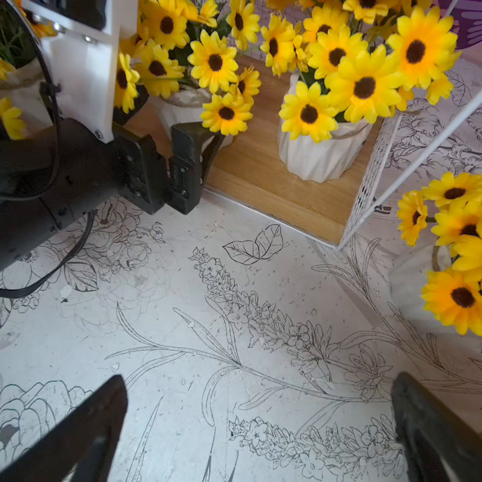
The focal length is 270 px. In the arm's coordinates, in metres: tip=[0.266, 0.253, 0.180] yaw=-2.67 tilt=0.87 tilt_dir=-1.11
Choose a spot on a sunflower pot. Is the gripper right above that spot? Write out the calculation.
Sunflower pot: at (318, 161)
Spot straight below the gripper: (259, 373)
Error right in the image ≈ 0.057 m
Error up in the image ≈ 0.182 m
Image right, in the arm's axes = (cos(yaw), sin(yaw)) = (cos(-2.67), sin(-2.67)) = (-0.891, -0.454)
Image up, in the arm's axes = (-sin(yaw), cos(yaw)) = (0.454, -0.891)
Move = error right · image right + error up · image up = 0.057 · (-0.891, -0.454) + 0.182 · (0.454, -0.891) = (0.032, -0.188) m
Goal = tip + move = (0.266, 0.253) + (0.032, -0.188) = (0.298, 0.065) m
Distance to move = √(0.032² + (-0.188)²) = 0.191 m
Lined up (within 0.02 m)? 0.191 ≥ 0.02, so no
